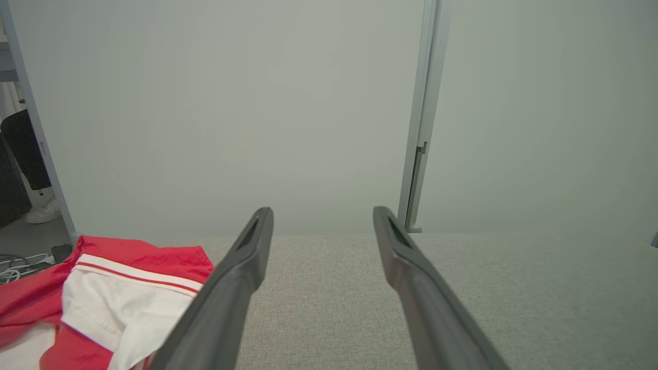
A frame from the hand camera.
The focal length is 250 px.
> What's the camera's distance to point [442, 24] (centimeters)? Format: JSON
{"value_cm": 60.2}
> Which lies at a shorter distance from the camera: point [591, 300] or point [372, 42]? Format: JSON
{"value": "point [591, 300]"}
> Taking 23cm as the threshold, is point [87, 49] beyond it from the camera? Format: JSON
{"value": true}
